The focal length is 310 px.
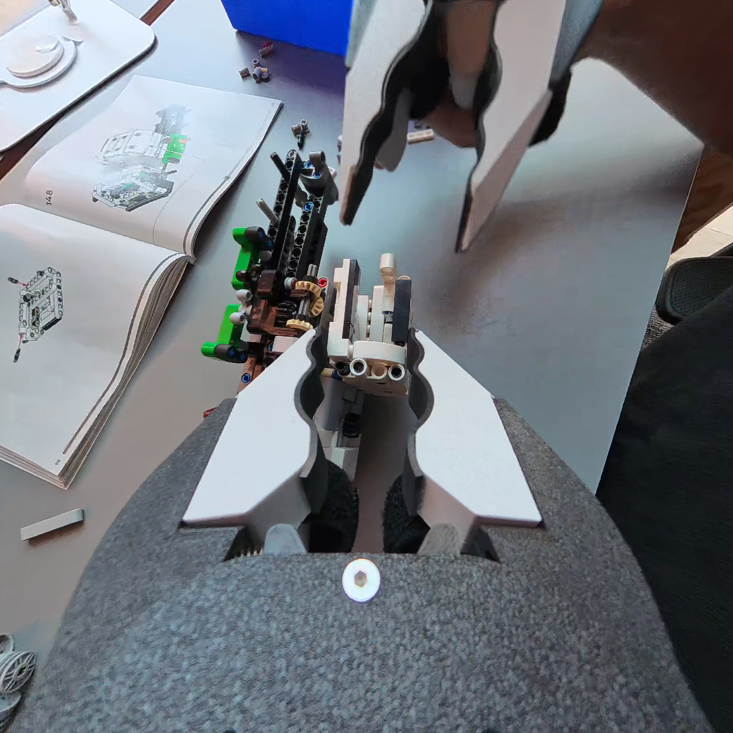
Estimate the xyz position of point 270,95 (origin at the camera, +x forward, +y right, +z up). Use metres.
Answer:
(0.310, -0.097, 0.273)

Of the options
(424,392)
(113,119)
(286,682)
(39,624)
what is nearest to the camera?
(286,682)

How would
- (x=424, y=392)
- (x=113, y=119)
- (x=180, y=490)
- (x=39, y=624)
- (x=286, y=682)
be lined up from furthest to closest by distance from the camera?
1. (x=113, y=119)
2. (x=39, y=624)
3. (x=424, y=392)
4. (x=180, y=490)
5. (x=286, y=682)

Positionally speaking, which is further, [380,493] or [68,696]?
[380,493]

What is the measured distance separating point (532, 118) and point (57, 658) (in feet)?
0.642

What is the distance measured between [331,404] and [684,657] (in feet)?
0.663

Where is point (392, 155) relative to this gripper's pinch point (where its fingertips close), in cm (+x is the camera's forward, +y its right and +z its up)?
(2.8, 1.5, 10.9)

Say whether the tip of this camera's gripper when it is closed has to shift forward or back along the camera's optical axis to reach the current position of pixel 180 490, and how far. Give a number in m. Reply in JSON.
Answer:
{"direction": "back", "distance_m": 0.085}

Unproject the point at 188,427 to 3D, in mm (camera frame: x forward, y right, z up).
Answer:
(222, -129, -44)

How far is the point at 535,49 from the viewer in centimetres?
12.0

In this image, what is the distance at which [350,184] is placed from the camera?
14.7 cm

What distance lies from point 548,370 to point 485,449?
0.171 meters

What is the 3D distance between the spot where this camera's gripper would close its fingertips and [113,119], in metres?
0.379

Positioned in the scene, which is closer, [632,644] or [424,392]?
[632,644]

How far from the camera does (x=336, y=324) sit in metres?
0.142

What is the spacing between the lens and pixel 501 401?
3.74 inches

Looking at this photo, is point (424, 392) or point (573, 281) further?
point (573, 281)

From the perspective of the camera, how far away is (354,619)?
0.149 ft

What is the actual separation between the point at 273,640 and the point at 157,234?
12.07 inches

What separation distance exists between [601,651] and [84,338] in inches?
12.77

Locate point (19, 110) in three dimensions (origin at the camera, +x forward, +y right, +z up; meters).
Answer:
(0.323, -0.365, 0.270)

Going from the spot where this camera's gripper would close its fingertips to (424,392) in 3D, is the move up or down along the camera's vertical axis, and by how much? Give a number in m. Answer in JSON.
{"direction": "down", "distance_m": 0.023}

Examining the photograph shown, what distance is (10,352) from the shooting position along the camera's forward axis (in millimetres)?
243

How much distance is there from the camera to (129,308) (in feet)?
0.761

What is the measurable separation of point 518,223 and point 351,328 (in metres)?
0.194

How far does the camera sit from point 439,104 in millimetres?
183

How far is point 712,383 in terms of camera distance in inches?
6.75
